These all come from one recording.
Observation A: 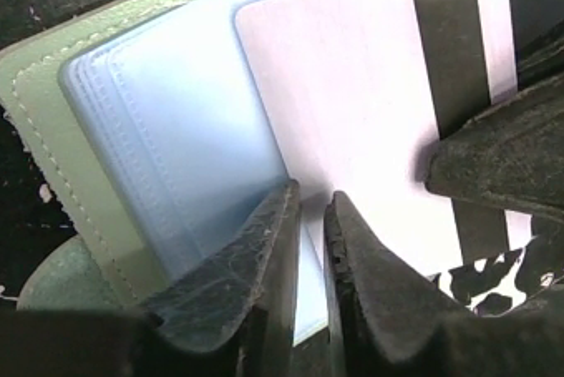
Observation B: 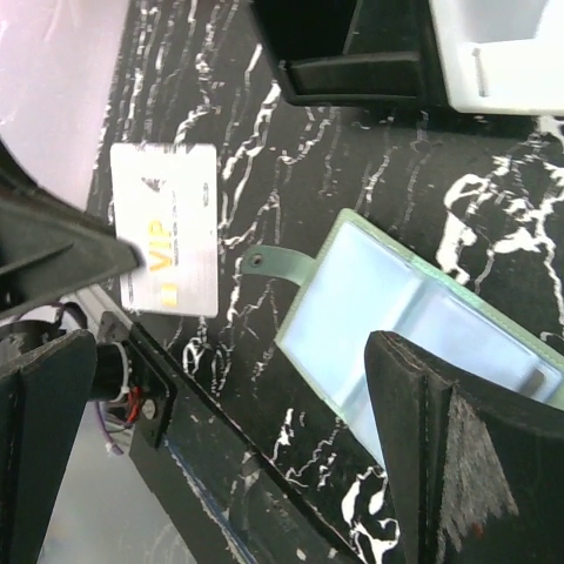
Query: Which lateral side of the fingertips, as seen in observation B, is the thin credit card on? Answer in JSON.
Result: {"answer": "left"}
